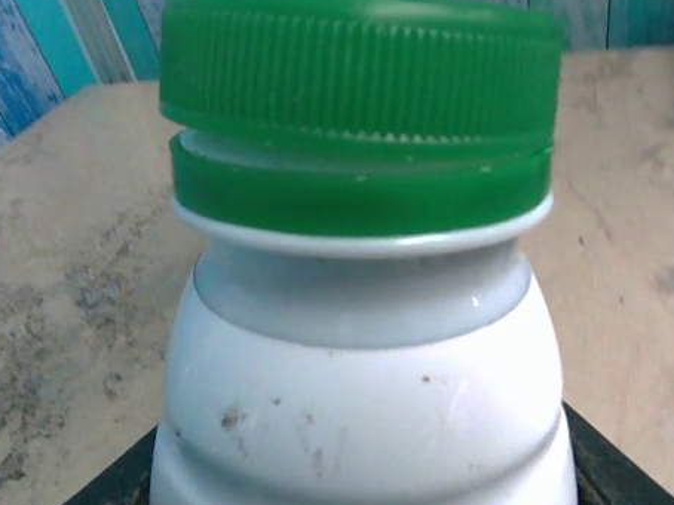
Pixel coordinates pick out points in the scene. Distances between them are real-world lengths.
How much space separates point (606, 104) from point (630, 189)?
4.92 inches

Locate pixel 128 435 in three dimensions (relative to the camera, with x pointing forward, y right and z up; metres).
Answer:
(0.304, -0.105, -0.093)

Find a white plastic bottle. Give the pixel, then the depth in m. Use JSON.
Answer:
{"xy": [364, 410], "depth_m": 0.048}

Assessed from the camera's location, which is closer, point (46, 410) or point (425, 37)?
point (425, 37)

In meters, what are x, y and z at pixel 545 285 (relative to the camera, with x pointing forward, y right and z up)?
(0.323, 0.118, -0.019)

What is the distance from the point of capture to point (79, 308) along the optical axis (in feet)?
1.299

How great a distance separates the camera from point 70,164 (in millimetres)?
582

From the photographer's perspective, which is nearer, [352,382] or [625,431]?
[352,382]

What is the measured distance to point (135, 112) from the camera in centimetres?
65.9

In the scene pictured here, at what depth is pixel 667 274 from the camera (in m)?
0.310

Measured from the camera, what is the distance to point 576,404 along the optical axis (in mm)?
262

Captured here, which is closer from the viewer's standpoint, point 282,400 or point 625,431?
point 282,400

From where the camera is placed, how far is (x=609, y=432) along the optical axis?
249mm

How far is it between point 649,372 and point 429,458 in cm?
26.1

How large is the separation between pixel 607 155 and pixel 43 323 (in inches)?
16.00

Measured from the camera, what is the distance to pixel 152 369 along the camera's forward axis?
0.337 meters

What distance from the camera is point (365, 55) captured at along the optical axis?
4.2 cm

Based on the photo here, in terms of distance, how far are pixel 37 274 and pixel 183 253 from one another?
0.372 feet
